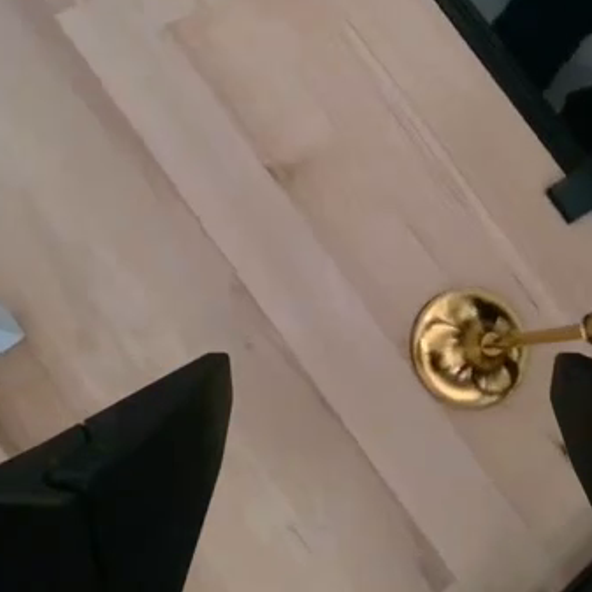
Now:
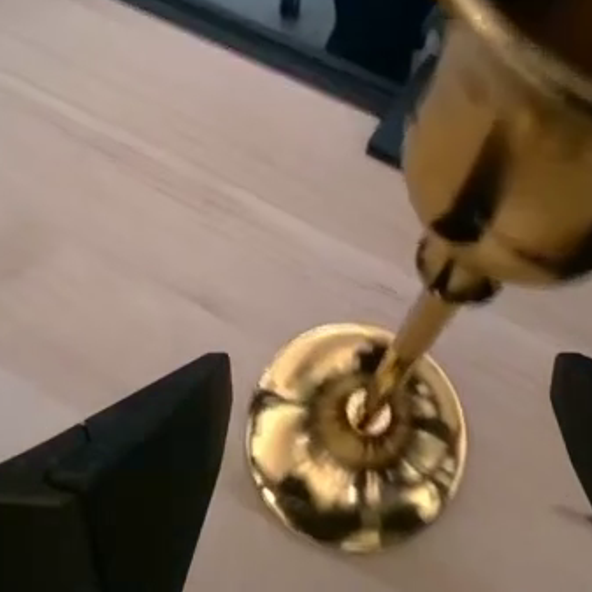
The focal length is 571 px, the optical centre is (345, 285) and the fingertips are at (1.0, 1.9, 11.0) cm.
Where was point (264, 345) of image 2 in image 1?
[445, 280]
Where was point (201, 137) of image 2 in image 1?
[454, 136]
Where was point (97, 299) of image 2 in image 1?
[368, 212]
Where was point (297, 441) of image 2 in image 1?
[450, 339]
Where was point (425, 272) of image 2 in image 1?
[586, 327]
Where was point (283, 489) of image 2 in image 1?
[430, 358]
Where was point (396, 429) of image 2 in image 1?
[496, 359]
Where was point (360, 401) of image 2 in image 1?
[490, 339]
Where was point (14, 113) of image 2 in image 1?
[353, 65]
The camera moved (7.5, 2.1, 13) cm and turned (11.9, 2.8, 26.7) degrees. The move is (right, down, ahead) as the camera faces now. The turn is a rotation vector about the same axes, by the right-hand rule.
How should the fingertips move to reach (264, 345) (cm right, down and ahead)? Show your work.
Same point in image 1: (445, 280)
Lens distortion: small
Without the rotation = (445, 280) rotated by (-11.9, -2.8, -26.7) degrees = (433, 357)
Parallax in x = 433 - 264 = 169 px
Pixels from centre = 433 - 345 = 88 px
Depth = (focal length * move right - pixels from centre * move ahead) / parallax = (571 * 7.5 - 88 * 13) / 169 = (4282.5 - 1144) / 169 = 3138.5 / 169 = 18.6 cm
Right of the camera = (x - centre x) * depth / focal length = (264 - 345) * 18.6 / 571 = -2.6 cm
Down from the camera = (y - centre y) * depth / focal length = (345 - 285) * 18.6 / 571 = 2.0 cm
Offset = (right, down, depth) - fingertips = (-2.6, 2.0, 18.6) - (1.0, 1.9, 11.0) = (-3.6, 0.1, 7.6) cm
Between the fingers? no
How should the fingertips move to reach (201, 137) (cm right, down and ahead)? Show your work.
Same point in image 1: (454, 136)
Lens distortion: small
Without the rotation = (454, 136) rotated by (-11.9, -2.8, -26.7) degrees = (374, 229)
Parallax in x = 374 - 201 = 173 px
Pixels from centre = 374 - 345 = 29 px
Depth = (focal length * move right - pixels from centre * move ahead) / parallax = (571 * 7.5 - 29 * 13) / 173 = (4282.5 - 377) / 173 = 3905.5 / 173 = 22.6 cm
Right of the camera = (x - centre x) * depth / focal length = (201 - 345) * 22.6 / 571 = -5.7 cm
Down from the camera = (y - centre y) * depth / focal length = (137 - 285) * 22.6 / 571 = -5.9 cm
Offset = (right, down, depth) - fingertips = (-5.7, -5.9, 22.6) - (1.0, 1.9, 11.0) = (-6.7, -7.8, 11.6) cm
Between the fingers? no
